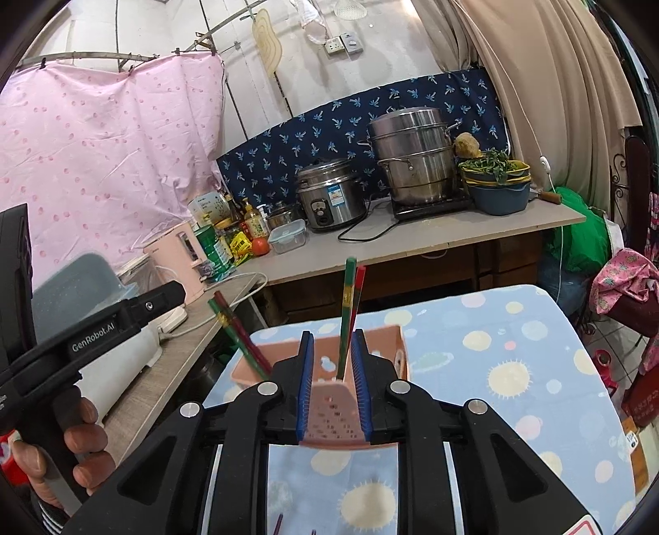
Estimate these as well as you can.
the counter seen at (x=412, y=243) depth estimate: 66.8 cm
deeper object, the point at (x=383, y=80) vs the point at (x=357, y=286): the point at (x=383, y=80)
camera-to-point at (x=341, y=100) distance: 94.7 cm
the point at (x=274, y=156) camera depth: 114.5 cm
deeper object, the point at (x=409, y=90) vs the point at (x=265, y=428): the point at (x=409, y=90)
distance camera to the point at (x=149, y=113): 74.6 cm
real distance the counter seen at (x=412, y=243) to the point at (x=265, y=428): 66.4 cm
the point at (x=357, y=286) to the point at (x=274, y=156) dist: 113.8 cm
